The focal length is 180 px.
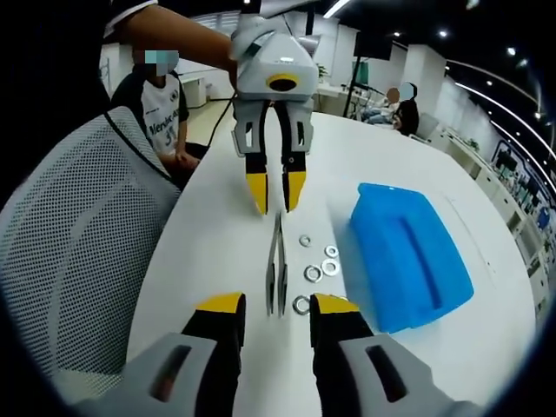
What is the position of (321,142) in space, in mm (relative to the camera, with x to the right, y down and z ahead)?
(100, -166, 411)

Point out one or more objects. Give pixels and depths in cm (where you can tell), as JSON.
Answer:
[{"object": "mesh-backed chair", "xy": [79, 244]}, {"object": "blue container", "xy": [408, 256], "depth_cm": 19.2}]

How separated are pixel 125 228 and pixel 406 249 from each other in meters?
0.360

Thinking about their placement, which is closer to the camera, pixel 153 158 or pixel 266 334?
pixel 266 334

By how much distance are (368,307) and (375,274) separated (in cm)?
3.5

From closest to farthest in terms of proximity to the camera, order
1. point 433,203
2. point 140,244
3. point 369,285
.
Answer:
point 369,285
point 140,244
point 433,203

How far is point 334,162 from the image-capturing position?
0.346 metres

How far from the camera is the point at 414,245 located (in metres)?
0.204

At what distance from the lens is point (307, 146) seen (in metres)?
0.190

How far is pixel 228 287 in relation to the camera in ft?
0.500

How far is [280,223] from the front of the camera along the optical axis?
0.215 m

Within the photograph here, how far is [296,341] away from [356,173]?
30.2 cm

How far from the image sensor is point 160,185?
209 millimetres

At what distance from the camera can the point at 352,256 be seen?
0.191m

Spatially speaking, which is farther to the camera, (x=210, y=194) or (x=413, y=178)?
(x=413, y=178)

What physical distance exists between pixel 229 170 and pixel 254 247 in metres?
0.152

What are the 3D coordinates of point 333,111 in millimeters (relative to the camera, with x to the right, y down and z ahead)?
(724, -1375, 2168)

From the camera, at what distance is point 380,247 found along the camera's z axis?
15.2 cm
